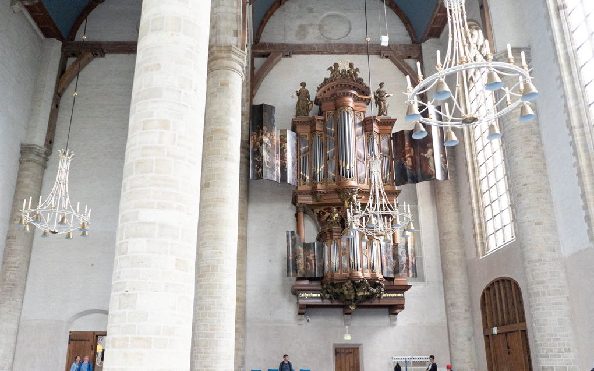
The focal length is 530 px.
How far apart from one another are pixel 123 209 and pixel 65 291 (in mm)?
12577

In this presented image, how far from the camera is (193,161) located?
564cm

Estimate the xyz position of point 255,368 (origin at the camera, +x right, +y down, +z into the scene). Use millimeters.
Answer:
(-1218, 5442, 15688)

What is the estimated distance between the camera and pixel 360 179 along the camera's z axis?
1585 cm

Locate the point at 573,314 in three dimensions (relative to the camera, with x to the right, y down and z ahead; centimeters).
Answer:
(570, 265, 1089)

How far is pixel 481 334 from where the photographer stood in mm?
15078

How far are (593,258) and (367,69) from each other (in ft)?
35.6

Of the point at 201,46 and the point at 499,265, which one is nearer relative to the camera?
the point at 201,46

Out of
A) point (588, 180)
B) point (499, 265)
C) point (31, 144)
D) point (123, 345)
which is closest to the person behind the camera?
point (123, 345)

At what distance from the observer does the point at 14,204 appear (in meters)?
16.2

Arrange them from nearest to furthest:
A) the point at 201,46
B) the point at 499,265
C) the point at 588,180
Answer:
the point at 201,46 → the point at 588,180 → the point at 499,265

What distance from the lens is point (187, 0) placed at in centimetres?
611

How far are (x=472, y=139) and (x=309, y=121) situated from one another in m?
5.10

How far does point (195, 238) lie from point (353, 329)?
1157 cm

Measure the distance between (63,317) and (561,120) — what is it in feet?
47.8

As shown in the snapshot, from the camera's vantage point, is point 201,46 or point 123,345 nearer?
point 123,345

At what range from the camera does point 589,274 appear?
34.2ft

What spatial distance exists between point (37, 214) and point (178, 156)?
8604mm

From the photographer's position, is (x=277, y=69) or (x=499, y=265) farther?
(x=277, y=69)

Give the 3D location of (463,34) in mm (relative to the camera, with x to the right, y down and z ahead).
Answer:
(2328, -2113, 7379)

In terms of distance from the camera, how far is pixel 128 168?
5410 mm

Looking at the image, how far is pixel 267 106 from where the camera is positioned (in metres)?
16.6

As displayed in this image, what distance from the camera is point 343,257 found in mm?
14773
